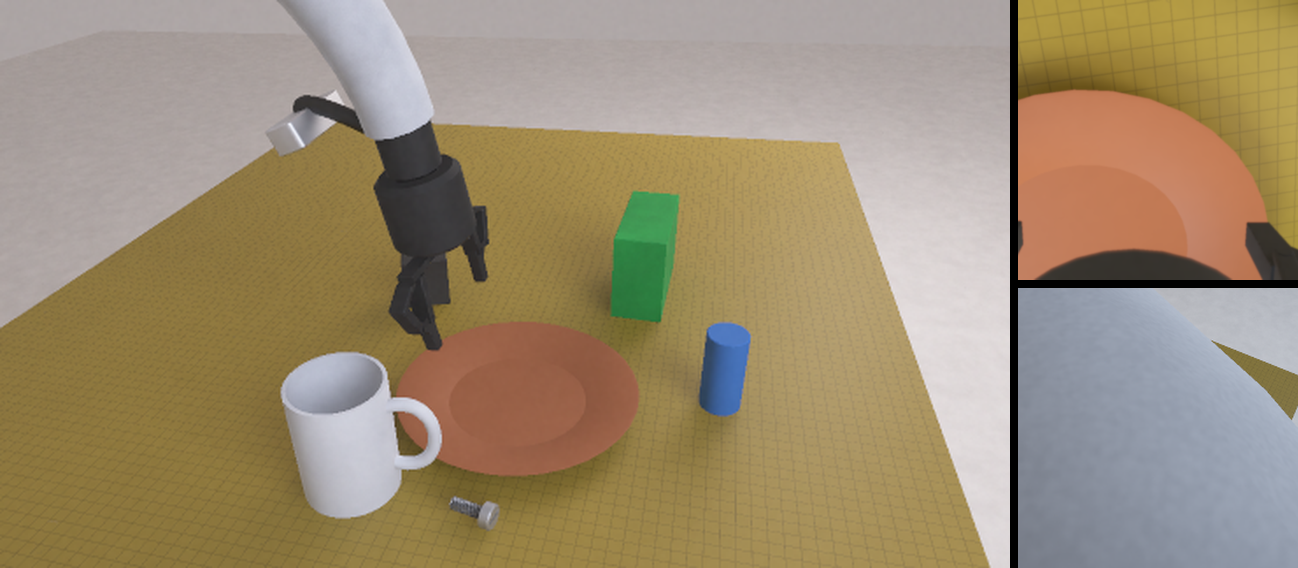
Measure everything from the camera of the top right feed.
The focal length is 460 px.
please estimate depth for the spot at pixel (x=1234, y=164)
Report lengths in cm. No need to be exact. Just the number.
24
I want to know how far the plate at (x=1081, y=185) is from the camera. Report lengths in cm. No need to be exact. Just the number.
24
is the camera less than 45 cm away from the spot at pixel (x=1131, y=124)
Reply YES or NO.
YES
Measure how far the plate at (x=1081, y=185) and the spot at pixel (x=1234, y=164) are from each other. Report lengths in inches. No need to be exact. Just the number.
3
